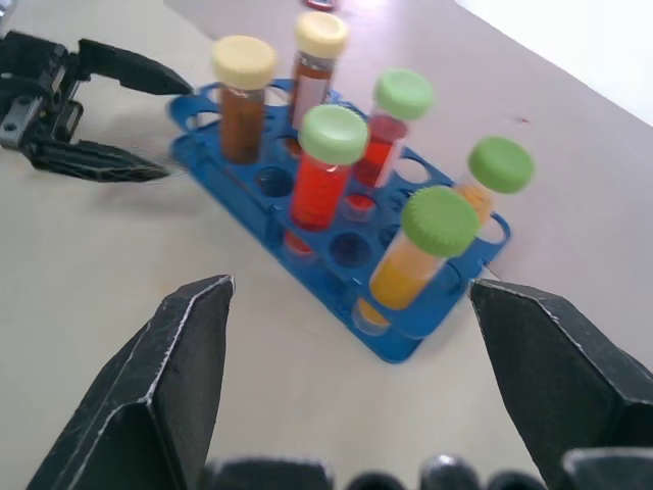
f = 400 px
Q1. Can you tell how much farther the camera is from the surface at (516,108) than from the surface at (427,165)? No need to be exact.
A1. It's 17 cm deeper.

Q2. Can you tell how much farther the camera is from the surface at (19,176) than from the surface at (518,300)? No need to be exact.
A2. It's 19 cm deeper.

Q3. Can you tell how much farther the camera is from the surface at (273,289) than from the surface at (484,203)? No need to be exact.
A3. It's 5 cm deeper.

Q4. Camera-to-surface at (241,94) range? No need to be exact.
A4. Depth: 24 cm.

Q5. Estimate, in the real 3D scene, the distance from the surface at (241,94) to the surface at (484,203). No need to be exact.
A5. roughly 16 cm

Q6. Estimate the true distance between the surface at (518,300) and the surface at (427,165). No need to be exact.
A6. 25 cm or so.

